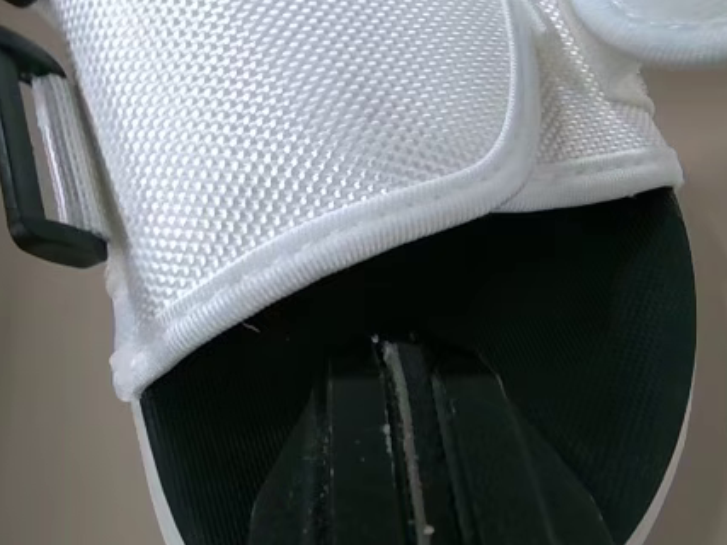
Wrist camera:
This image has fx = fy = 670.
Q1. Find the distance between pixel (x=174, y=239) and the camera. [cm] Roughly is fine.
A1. 8 cm

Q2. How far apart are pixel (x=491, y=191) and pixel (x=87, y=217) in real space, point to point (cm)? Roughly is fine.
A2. 5 cm

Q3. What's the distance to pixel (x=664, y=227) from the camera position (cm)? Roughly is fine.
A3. 12 cm

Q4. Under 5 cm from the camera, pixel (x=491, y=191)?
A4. No

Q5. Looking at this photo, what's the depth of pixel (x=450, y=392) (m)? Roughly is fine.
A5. 0.07 m

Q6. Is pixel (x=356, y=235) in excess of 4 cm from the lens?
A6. Yes

